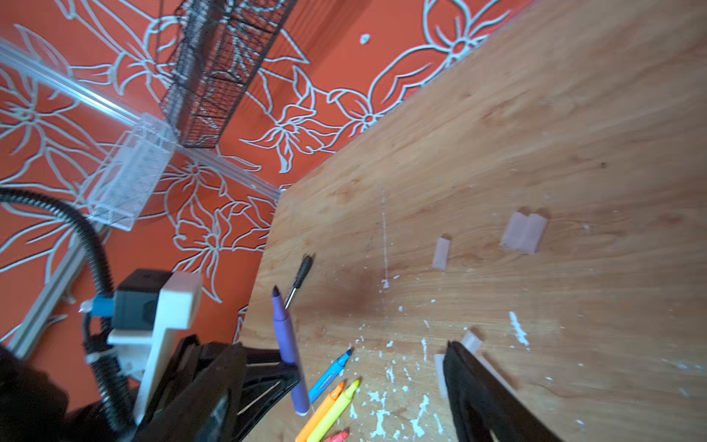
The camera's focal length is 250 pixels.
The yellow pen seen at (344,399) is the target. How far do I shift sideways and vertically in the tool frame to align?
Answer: 2 millimeters to the right, 279 millimeters down
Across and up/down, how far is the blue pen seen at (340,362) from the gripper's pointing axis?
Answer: 5 millimeters to the left, 267 millimeters down
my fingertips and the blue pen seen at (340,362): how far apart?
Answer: 320 millimeters
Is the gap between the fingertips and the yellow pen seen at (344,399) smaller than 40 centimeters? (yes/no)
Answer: yes
